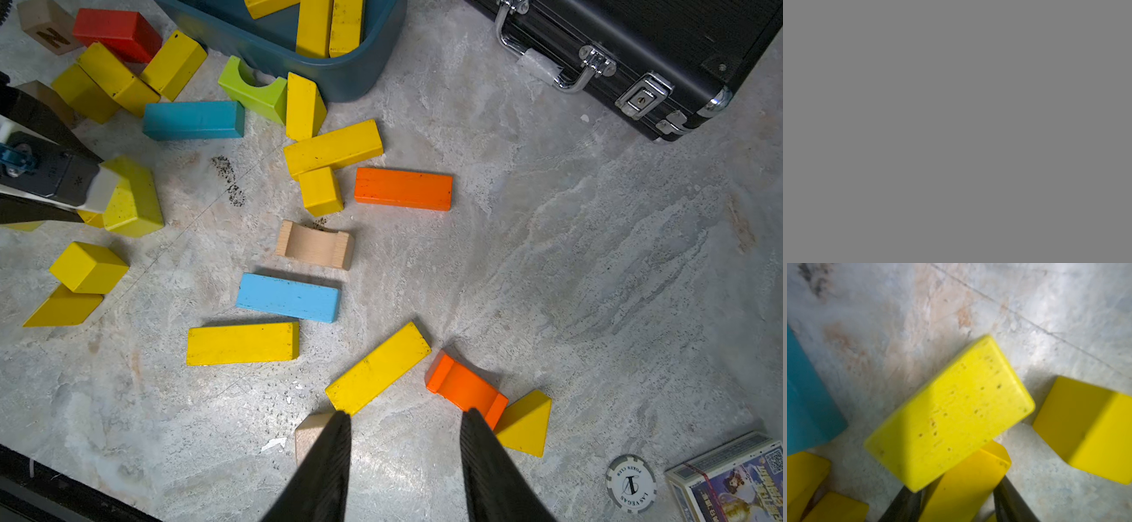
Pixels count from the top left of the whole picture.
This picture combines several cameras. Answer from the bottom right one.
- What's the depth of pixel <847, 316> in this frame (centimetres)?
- about 6.7 cm
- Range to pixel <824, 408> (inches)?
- about 2.8 in
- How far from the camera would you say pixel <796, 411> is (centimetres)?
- about 6.4 cm
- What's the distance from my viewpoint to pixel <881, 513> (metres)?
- about 0.103 m
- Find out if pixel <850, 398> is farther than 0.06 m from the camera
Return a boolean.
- true
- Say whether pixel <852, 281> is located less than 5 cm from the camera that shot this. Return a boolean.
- false
